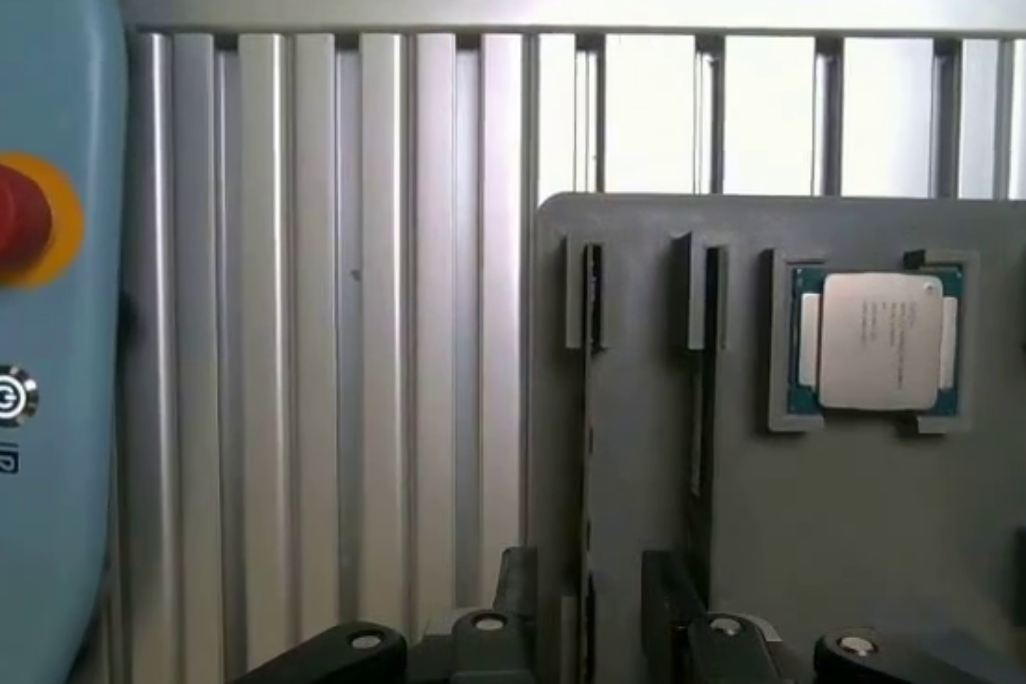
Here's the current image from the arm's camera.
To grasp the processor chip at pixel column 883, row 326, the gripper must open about 3.9 centimetres.
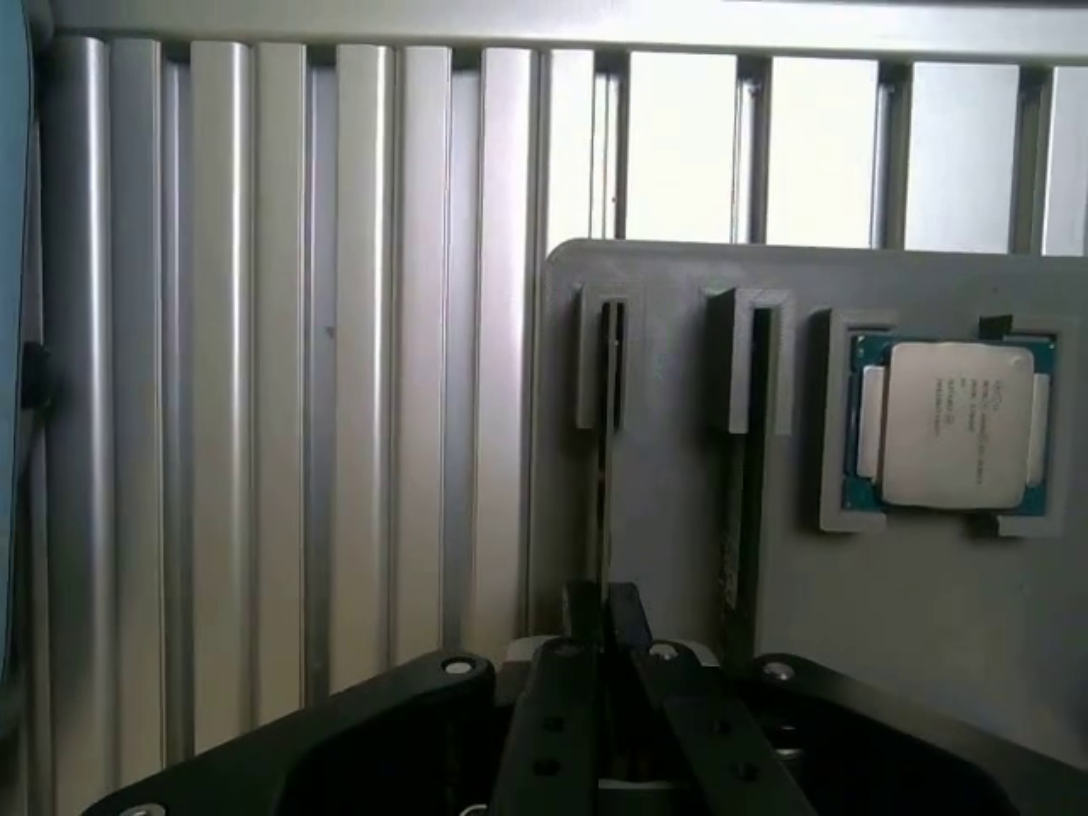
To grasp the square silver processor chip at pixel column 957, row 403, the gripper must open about 3.8 centimetres.
